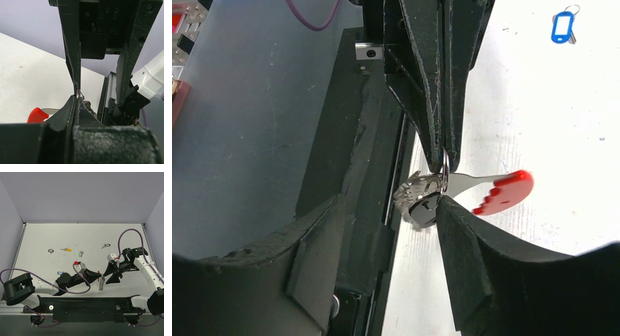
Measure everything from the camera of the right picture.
| sensor-to-point at (352, 17) distance (centimetres) | 49 |
| deeper object, the dark-tagged key at pixel (423, 208) vs the point at (520, 131) | point at (520, 131) |
| the point at (315, 98) distance to camera (centimetres) | 45 |
| d(the point at (590, 304), the dark-tagged key at pixel (423, 208)) (centimetres) | 11 |
